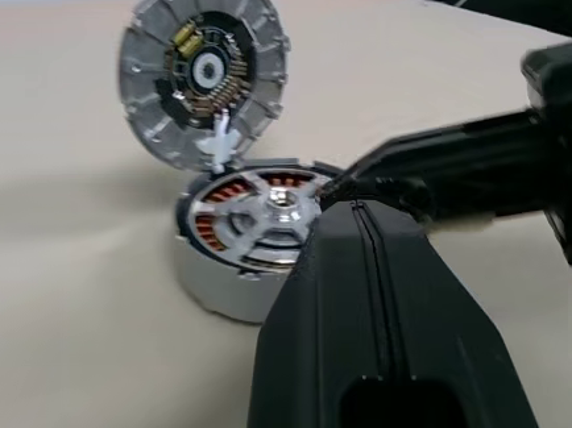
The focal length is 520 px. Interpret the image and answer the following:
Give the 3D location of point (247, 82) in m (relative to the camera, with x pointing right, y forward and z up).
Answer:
(-0.019, 0.251, 0.064)

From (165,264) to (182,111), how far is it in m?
0.068

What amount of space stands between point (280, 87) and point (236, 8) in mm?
47

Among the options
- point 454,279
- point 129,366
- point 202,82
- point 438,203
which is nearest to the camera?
point 454,279

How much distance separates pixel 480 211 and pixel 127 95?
13.9 cm

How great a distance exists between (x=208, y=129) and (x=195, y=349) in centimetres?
10.0

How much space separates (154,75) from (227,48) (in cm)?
4.1

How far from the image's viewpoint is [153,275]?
229mm

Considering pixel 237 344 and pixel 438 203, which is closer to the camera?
pixel 438 203

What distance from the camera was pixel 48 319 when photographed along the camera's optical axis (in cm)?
20.5

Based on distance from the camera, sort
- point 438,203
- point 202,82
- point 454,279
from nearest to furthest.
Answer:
point 454,279 → point 438,203 → point 202,82

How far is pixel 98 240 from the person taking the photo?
247 millimetres

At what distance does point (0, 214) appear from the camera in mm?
259

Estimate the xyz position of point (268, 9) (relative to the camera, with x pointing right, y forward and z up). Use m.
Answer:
(-0.008, 0.240, 0.096)

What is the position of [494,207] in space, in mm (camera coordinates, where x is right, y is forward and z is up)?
(60, 149, 2)

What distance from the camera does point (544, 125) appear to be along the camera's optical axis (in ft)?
0.453

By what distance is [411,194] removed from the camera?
154 mm

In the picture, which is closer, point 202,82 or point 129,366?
point 129,366

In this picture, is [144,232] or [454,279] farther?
[144,232]

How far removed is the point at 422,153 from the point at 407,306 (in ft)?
0.305

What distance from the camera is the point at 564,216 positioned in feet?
0.444

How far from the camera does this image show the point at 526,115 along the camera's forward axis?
0.146m

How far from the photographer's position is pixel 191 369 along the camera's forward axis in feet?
0.619
